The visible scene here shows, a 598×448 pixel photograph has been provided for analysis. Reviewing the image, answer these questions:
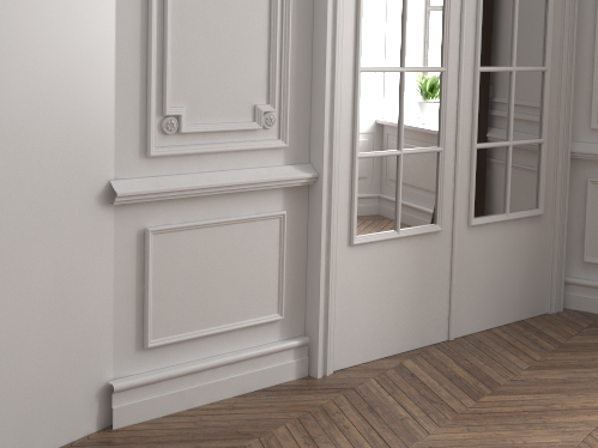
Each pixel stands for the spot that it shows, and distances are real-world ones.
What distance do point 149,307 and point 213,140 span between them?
0.60 meters

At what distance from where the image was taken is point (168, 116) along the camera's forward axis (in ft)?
11.7

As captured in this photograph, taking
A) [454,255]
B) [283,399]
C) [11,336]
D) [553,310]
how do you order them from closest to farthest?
[11,336], [283,399], [454,255], [553,310]

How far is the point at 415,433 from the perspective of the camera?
3569mm

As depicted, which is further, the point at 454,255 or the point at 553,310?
the point at 553,310

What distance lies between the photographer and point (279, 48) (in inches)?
151

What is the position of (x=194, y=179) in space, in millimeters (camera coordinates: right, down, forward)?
(-353, -155, 3650)

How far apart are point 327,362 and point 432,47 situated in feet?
4.35

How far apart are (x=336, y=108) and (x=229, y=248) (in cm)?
66

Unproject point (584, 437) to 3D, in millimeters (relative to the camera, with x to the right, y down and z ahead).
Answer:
(949, 710, 3533)

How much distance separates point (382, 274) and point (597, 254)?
133 cm

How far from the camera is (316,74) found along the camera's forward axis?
154 inches

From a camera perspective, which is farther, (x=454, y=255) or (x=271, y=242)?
(x=454, y=255)

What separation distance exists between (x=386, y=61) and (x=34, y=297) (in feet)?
5.39

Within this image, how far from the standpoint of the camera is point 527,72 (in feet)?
15.4

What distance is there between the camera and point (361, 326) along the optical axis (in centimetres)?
424

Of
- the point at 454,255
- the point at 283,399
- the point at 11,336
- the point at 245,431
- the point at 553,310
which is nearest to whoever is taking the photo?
the point at 11,336

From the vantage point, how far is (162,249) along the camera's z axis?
3633mm

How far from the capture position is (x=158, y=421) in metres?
3.67

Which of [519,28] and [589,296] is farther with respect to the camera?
[589,296]

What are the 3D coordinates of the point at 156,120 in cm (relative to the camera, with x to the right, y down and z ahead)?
(-47, -35, 354)

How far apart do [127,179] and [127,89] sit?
293 millimetres

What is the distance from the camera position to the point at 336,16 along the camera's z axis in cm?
387
